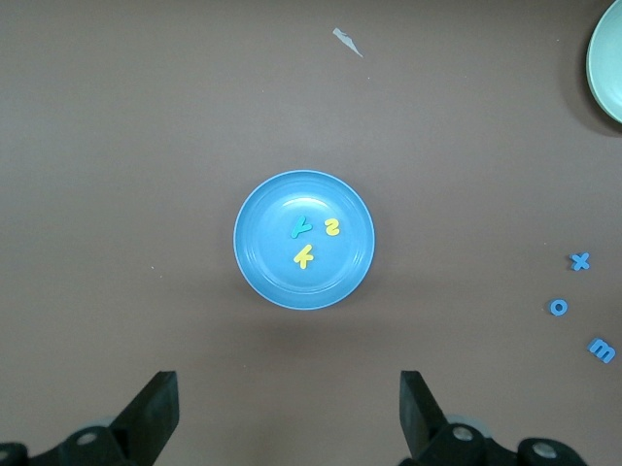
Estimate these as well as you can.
Input: Is it a move to the right to line the TCP up with the blue plate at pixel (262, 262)?
A) No
B) Yes
Output: A
Input: what is distance of the blue plate to the camera
A) 544 mm
B) 2121 mm
C) 1074 mm
Output: A
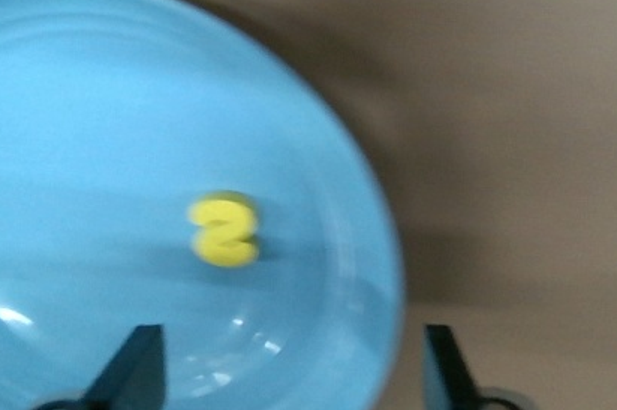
Input: Is it a move to the right to line the TCP up with the blue plate at pixel (11, 138)?
A) Yes
B) No
Output: B
Input: what is distance of the blue plate at pixel (11, 138) to the camera
A) 43 mm
B) 89 mm
C) 183 mm
Output: C
